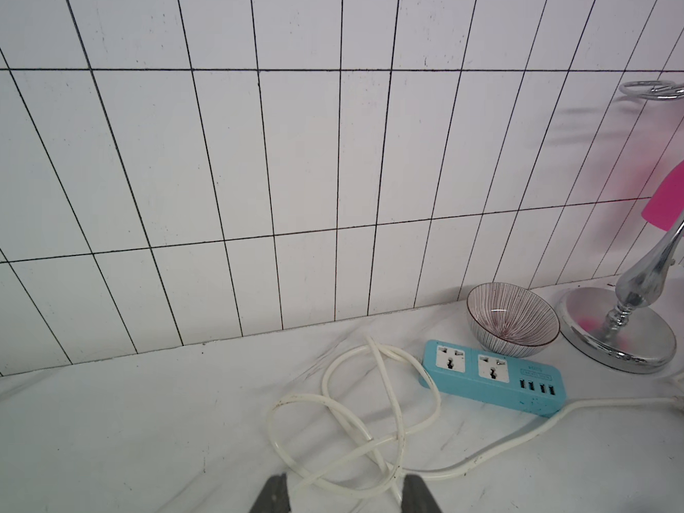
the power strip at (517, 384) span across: 5.4 centimeters
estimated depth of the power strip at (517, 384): 38.8 centimeters
